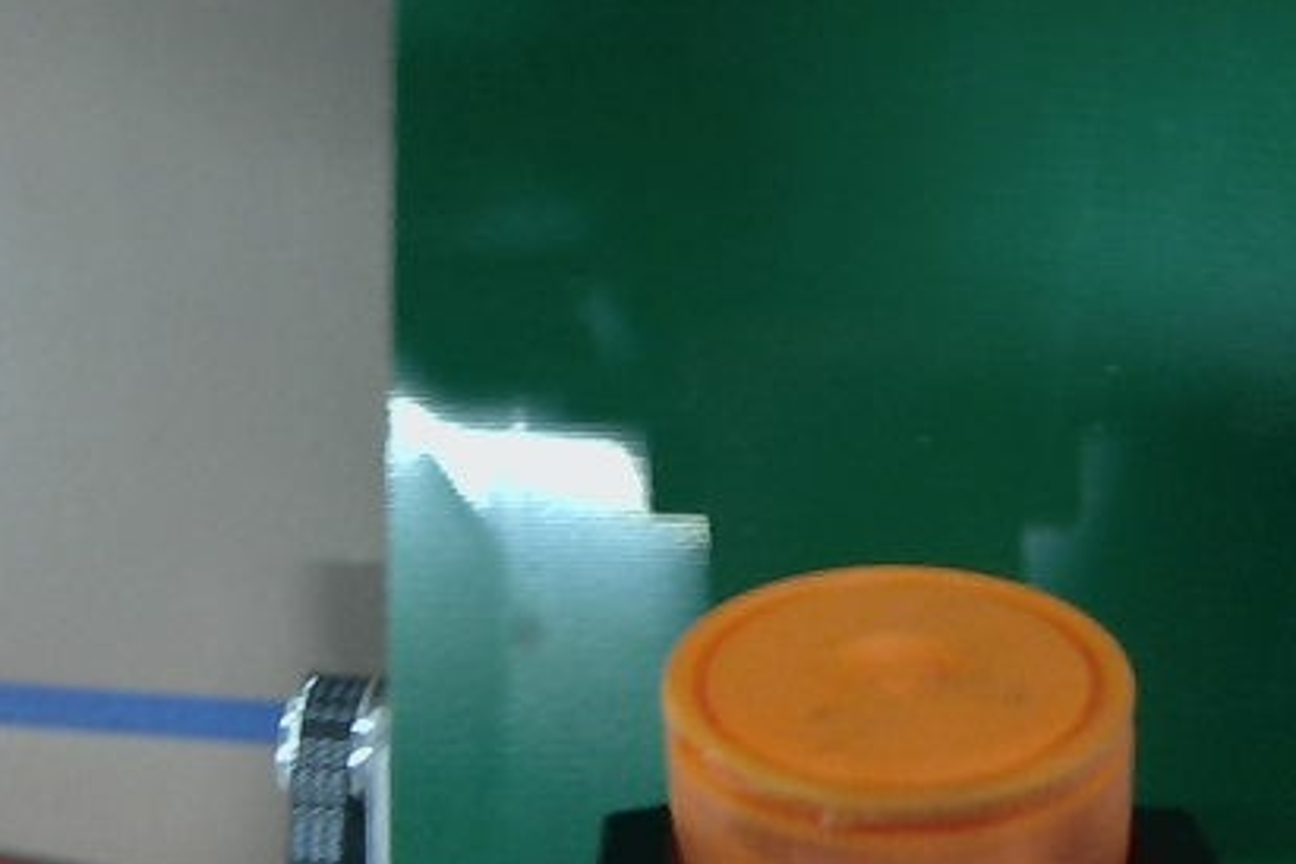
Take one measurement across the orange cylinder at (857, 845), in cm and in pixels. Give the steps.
Real size ≈ 4.2 cm
Edge pixels: (679, 845), (1127, 845)
Apparent size = 1127 − 679 = 448 px
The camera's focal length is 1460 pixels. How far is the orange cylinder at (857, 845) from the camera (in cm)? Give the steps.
Distance from the camera = focal length × real size ÷ apparent size = 1460 × 4.2 ÷ 448 = 13.7 cm
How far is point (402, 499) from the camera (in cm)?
21.1
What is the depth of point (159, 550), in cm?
29.3
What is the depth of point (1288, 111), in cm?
19.3
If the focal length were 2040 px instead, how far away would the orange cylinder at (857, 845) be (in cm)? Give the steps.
Distance from the camera = focal length × real size ÷ apparent size = 2040 × 4.2 ÷ 448 = 19.1 cm
